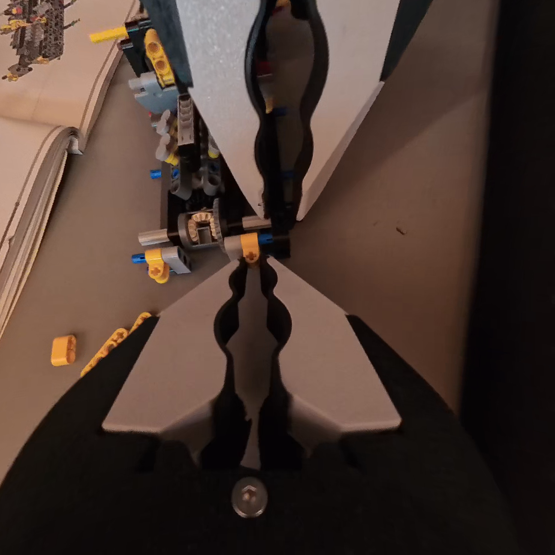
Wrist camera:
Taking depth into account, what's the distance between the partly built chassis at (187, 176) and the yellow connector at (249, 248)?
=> 51mm
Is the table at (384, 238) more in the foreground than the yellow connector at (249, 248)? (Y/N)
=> N
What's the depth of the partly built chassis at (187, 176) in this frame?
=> 152mm
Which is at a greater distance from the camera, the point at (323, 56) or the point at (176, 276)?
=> the point at (176, 276)
